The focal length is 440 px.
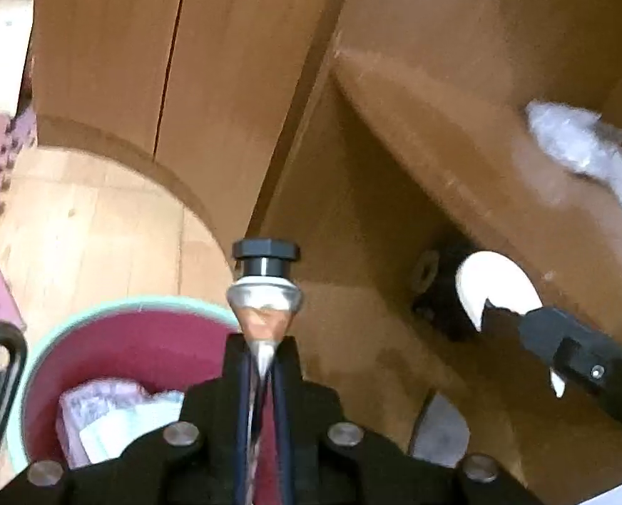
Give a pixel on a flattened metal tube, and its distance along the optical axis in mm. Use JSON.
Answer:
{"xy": [265, 301], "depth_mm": 115}

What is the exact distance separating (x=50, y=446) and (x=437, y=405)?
0.464 meters

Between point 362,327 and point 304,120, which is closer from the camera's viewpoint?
point 304,120

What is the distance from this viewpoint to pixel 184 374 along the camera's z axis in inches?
17.49

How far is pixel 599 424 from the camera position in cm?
42.2

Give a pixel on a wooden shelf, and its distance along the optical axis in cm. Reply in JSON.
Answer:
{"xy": [451, 148], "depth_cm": 30.6}

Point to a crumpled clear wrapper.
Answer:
(568, 137)

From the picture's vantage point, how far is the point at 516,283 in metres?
0.176

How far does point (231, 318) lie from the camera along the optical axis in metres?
0.392

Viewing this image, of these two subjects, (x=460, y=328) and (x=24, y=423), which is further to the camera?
(x=460, y=328)

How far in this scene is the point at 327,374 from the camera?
1.790 ft

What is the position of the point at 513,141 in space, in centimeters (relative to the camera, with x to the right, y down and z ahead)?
(19.2, -10.0, 37.0)

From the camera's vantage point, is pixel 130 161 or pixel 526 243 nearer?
pixel 526 243

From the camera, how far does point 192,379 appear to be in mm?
448

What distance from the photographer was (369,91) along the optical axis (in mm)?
328

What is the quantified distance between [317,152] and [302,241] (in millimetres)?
142

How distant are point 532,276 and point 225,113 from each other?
452mm

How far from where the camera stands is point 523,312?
16.7cm

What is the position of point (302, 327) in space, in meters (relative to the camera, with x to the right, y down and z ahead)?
(-0.011, 0.101, 0.580)

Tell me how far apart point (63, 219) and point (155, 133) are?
0.764 ft
